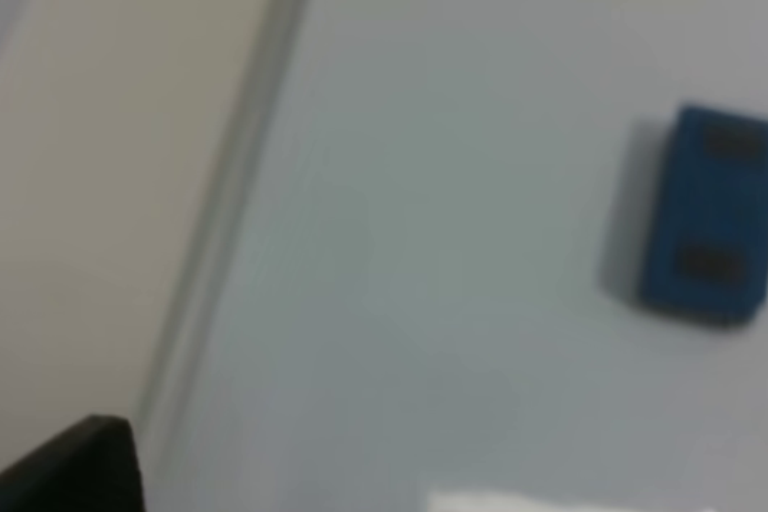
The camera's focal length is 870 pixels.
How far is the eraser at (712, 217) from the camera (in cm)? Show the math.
Real size ≈ 10.5 cm
Edges: (691, 321), (734, 114)
Apparent size = √((734 − 691)² + (321 − 114)²) = 211 px
Depth = focal length × real size ÷ apparent size = 870 × 10.5 ÷ 211 = 43.3 cm
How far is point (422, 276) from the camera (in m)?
0.436
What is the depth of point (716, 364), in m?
0.416
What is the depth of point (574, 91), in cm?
46.9
